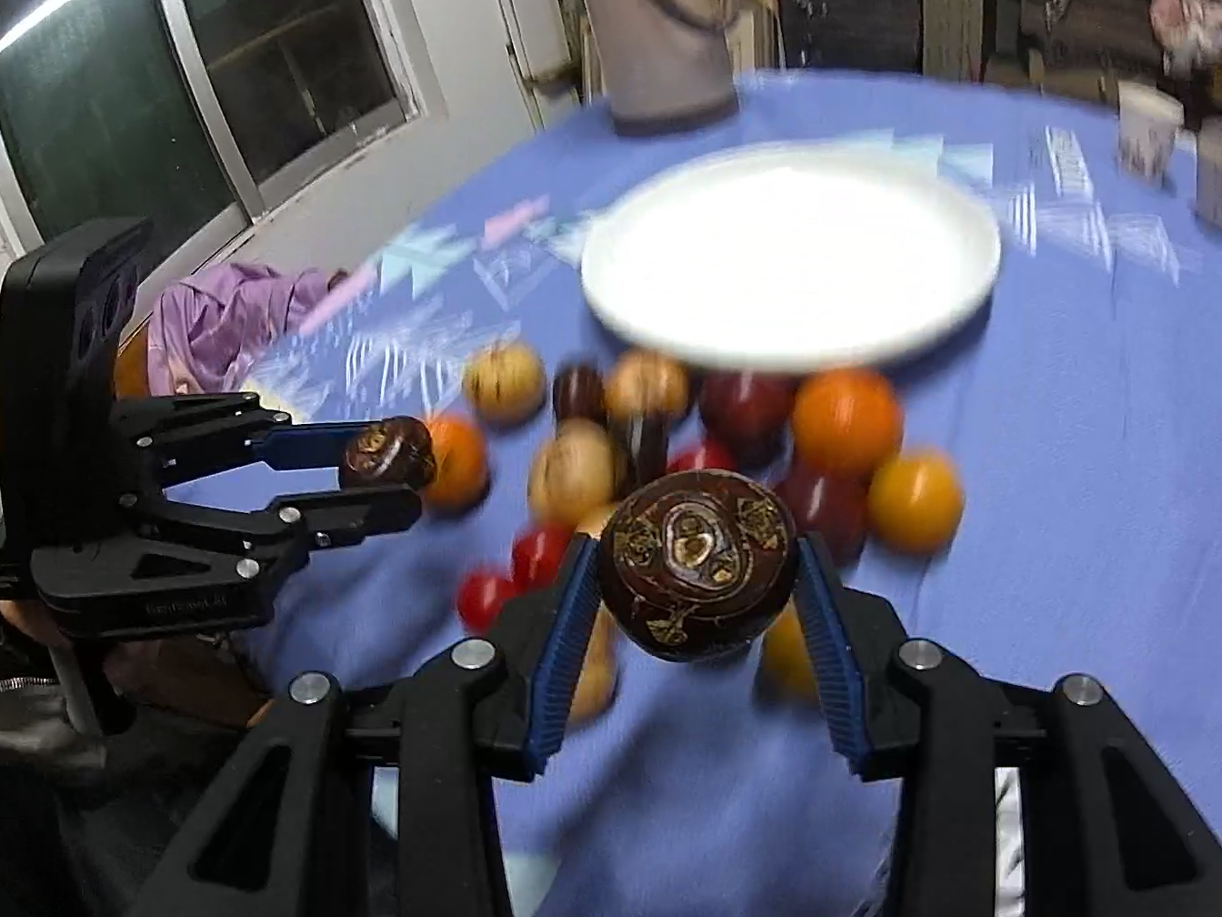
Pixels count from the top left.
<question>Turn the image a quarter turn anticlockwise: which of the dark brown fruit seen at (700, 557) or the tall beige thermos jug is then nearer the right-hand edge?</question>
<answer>the dark brown fruit</answer>
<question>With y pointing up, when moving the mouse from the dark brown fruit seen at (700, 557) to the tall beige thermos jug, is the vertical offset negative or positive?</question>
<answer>positive</answer>
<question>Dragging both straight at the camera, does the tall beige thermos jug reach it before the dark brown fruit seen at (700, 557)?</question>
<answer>no</answer>
